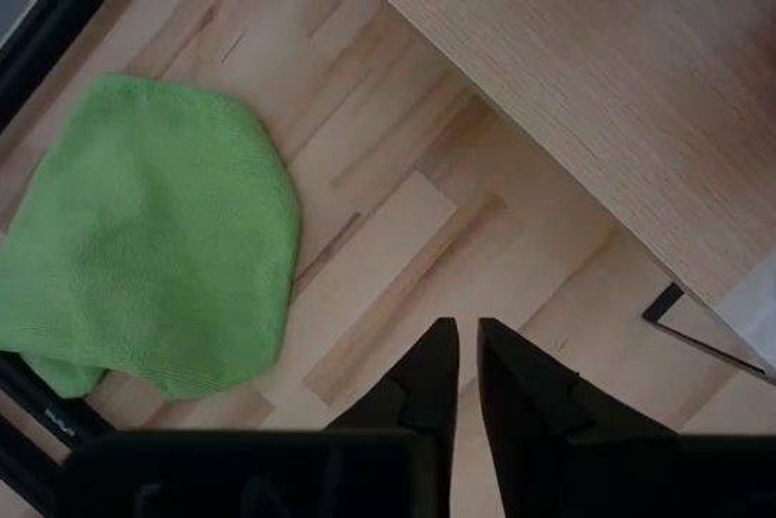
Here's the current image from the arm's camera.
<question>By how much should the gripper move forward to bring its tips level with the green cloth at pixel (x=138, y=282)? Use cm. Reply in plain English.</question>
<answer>The green cloth: 18.9 centimetres.</answer>
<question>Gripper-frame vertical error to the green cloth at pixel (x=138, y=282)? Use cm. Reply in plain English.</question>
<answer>Move the gripper 6.2 centimetres down.</answer>
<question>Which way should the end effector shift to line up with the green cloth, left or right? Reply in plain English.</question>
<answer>That's left.</answer>
